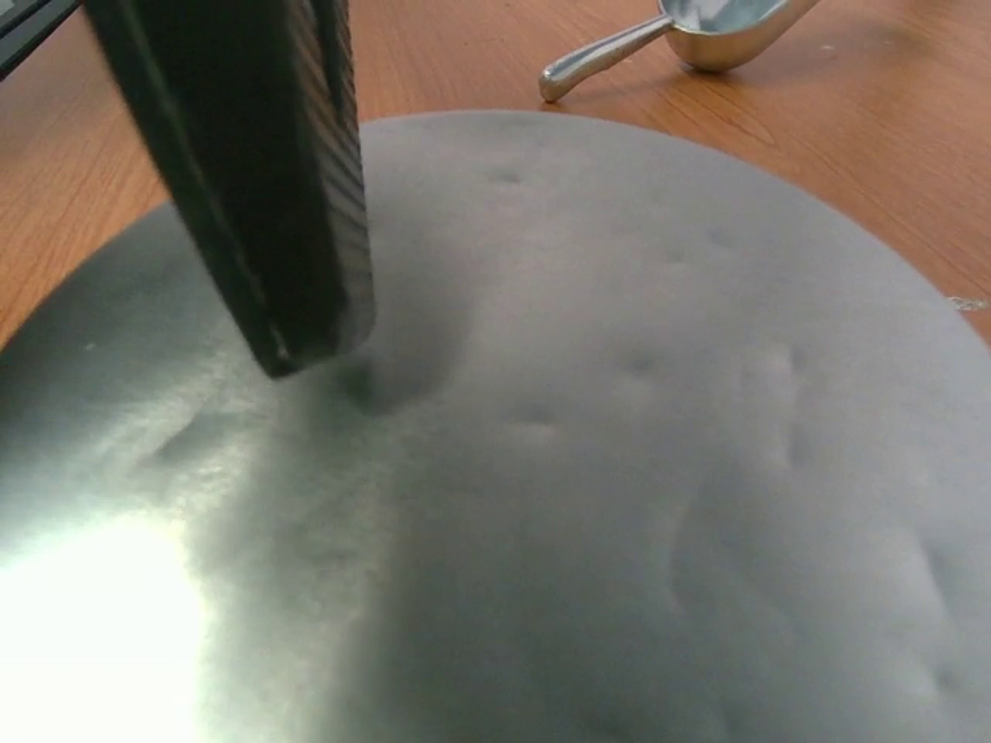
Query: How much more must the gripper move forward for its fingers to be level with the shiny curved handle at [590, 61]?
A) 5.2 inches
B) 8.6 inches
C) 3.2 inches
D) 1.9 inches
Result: B
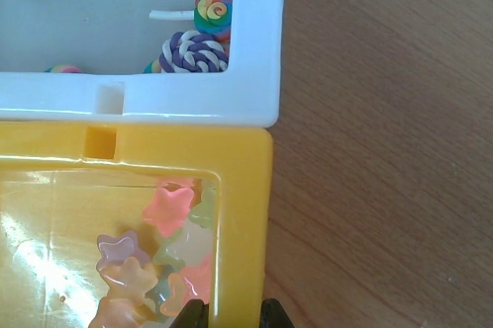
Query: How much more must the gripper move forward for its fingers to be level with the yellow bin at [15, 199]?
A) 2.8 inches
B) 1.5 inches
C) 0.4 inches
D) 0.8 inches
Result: A
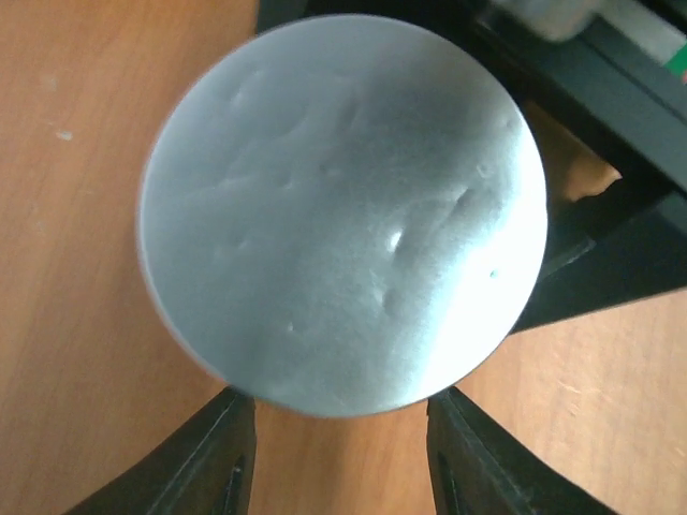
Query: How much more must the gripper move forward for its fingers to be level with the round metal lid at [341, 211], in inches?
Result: 0.2 inches
